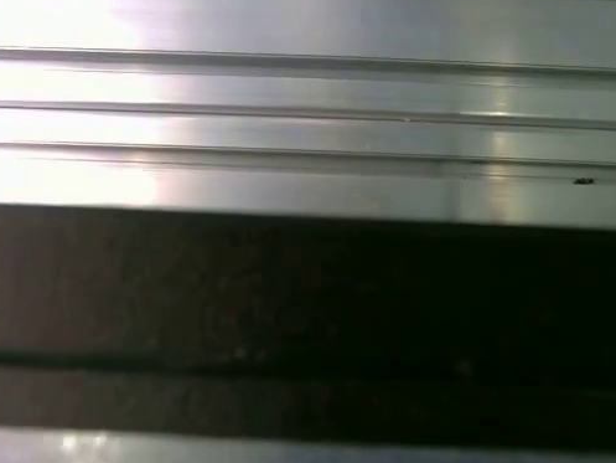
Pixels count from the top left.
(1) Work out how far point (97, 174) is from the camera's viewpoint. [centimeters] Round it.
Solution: Close to 21 centimeters.
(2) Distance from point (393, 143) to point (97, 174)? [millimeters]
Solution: My estimate is 126 millimeters.
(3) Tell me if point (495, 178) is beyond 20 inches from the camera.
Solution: nope
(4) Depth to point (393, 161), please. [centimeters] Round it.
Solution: Roughly 21 centimeters.
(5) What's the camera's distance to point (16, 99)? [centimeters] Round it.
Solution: Around 21 centimeters.
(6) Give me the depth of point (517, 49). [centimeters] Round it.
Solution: Roughly 20 centimeters from the viewpoint.
